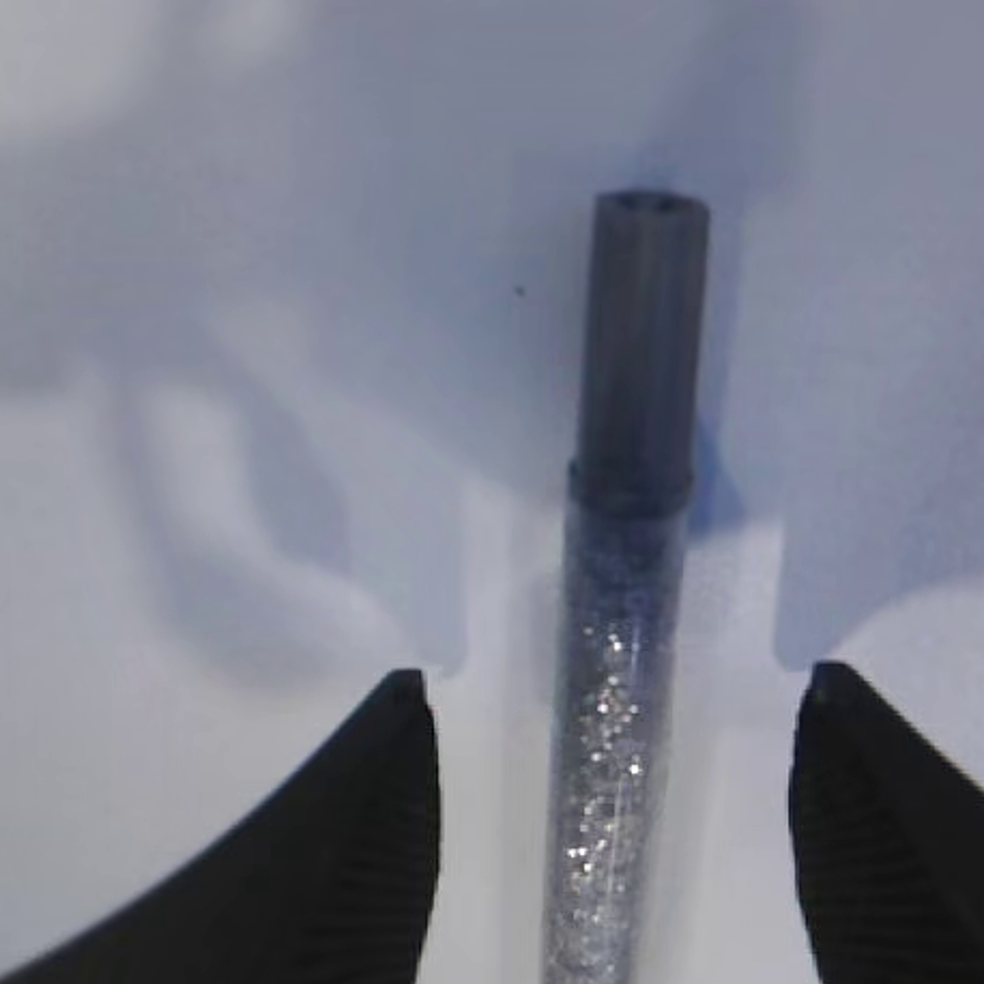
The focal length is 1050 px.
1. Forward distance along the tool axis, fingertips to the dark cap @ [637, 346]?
roughly 0.2 in
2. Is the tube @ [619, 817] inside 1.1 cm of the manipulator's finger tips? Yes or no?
no
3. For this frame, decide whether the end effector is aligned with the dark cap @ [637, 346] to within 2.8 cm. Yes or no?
no
